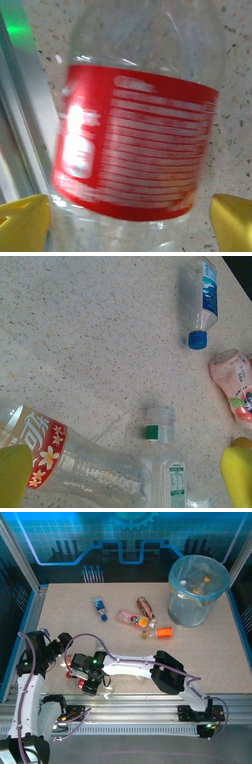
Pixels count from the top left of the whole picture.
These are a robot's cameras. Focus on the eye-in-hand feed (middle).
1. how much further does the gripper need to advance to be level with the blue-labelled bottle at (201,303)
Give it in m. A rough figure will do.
0.29
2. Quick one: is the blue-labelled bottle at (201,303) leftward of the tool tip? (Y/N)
N
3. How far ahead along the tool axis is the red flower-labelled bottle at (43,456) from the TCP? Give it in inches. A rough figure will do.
2
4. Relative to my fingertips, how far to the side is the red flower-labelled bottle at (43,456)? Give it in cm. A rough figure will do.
left by 7
